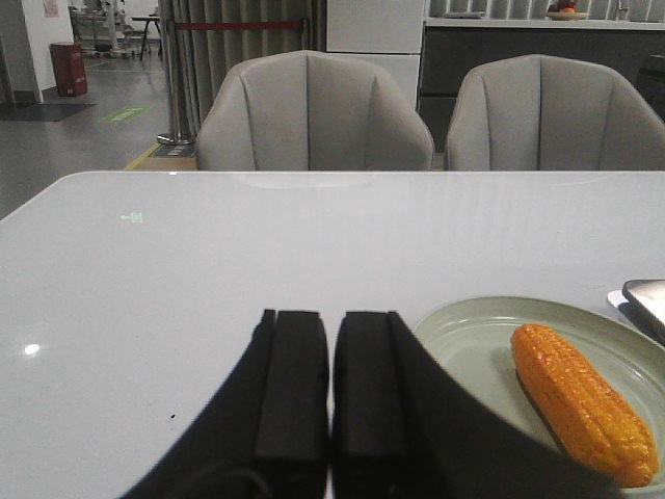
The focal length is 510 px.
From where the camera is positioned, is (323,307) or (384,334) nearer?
(384,334)

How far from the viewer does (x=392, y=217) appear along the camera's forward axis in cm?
69.2

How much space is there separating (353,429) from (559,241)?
1.995ft

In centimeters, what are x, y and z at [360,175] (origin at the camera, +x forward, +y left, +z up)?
(86.4, -4.5, 8.7)

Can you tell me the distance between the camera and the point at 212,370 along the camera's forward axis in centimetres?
39.7

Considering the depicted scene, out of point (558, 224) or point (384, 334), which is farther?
point (558, 224)

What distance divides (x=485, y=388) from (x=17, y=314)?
0.410 meters

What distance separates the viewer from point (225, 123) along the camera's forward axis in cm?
102.8

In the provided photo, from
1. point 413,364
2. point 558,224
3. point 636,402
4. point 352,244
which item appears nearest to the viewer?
point 413,364

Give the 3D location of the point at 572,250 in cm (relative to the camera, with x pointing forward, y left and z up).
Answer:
(60.2, -28.0, -2.8)

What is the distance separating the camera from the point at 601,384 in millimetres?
316

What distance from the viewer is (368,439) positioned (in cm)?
7.8

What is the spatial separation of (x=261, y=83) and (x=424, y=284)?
71.0 cm

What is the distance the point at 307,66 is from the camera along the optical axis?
44.36 inches

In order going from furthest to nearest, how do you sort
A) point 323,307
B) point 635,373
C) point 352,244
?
1. point 352,244
2. point 323,307
3. point 635,373

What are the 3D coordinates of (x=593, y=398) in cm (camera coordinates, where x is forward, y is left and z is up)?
(30.4, -15.4, -10.2)

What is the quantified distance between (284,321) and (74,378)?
13.70 inches

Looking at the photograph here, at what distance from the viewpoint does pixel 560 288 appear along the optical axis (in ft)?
1.696

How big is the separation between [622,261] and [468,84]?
667 mm

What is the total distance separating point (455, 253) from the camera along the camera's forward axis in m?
0.592

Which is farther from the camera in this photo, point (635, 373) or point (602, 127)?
point (602, 127)

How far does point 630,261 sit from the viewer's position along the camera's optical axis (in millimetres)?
574

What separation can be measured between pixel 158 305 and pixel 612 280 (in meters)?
0.458
